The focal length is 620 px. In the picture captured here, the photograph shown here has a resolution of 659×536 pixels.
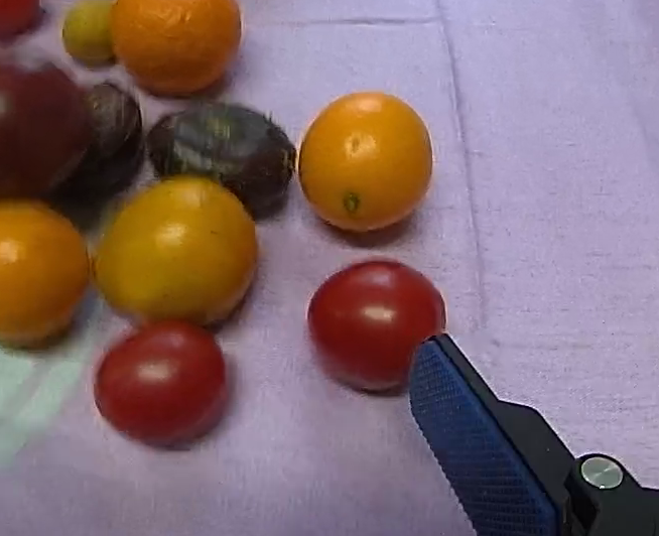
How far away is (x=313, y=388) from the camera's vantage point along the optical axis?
0.154m

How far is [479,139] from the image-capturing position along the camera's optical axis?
20.2cm

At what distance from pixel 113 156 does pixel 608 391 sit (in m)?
0.154

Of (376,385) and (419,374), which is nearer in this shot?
(419,374)

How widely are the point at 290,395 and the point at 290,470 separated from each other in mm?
19

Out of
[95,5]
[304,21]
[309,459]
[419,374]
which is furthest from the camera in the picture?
[304,21]

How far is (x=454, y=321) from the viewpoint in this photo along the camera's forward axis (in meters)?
0.167

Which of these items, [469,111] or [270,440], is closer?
[270,440]

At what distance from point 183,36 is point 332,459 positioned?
0.135 m

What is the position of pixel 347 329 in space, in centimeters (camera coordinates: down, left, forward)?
(1.4, -0.4, 14.1)

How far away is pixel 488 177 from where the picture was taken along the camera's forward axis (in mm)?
194

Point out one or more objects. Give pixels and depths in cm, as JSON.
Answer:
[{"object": "red tomato", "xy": [161, 381], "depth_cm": 12.8}]

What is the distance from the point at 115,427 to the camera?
13.2 cm

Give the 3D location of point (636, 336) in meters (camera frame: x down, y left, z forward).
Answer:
(0.022, -0.090, 0.163)

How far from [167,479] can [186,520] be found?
11 mm

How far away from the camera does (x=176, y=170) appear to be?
6.47 inches

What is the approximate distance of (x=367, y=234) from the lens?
0.593ft

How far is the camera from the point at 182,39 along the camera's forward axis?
18.5 centimetres
